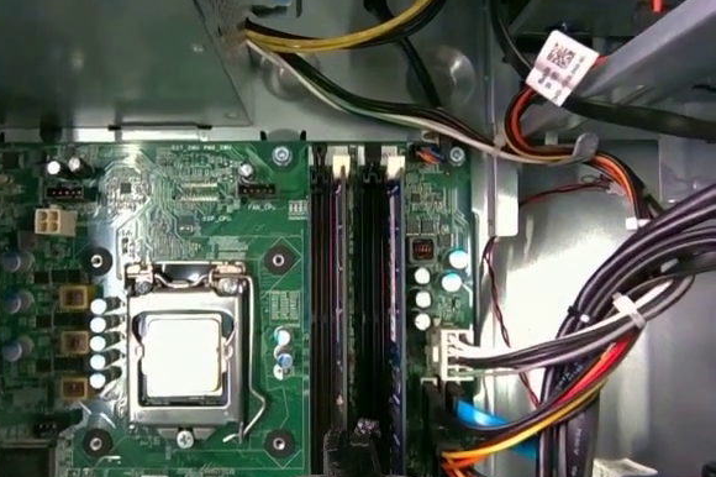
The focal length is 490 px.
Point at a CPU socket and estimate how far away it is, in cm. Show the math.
Position in the image: (190, 321)
Opposite edges: (189, 263), (189, 425)
Size in the image = 425 − 263 = 162 px
Physical size ≈ 6.5 cm
Distance from the camera = focal length × physical size ÷ size in the image = 490 × 6.5 ÷ 162 = 19.7 cm
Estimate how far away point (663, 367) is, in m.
0.220
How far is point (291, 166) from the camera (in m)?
0.203
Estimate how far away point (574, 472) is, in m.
0.149
